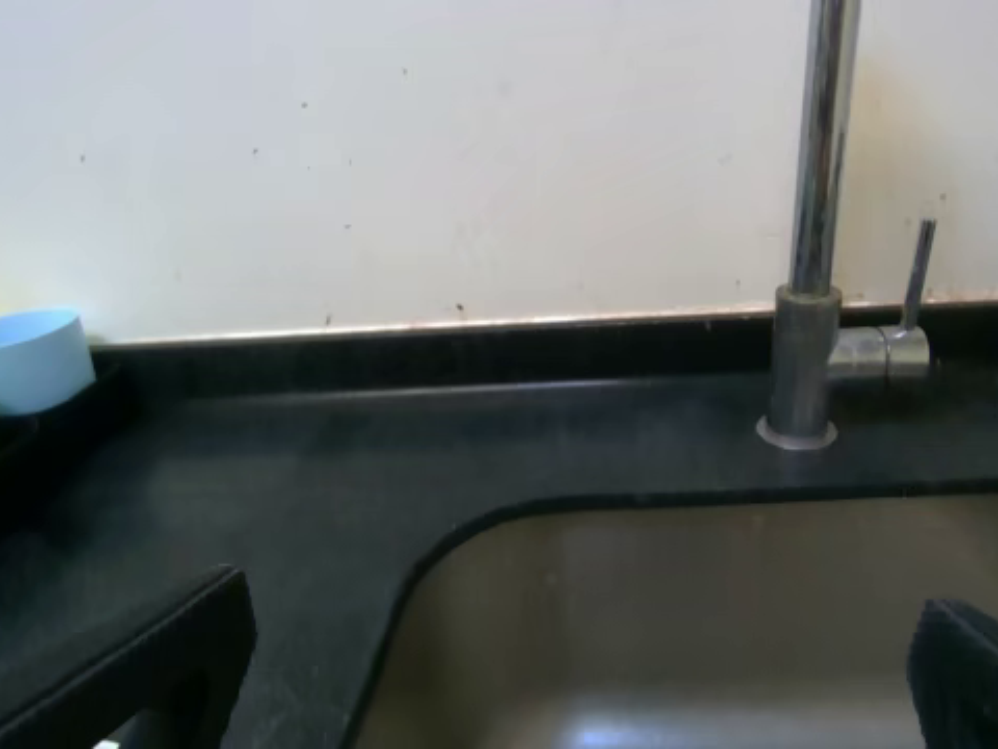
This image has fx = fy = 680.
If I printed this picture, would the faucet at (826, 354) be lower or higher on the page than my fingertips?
In the picture, the faucet at (826, 354) appears higher than the fingertips.
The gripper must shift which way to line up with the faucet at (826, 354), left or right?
My answer: right.
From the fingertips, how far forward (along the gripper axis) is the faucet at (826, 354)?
Something like 26 centimetres.
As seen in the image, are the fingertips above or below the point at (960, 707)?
The fingertips appear above the point at (960, 707) in the image.
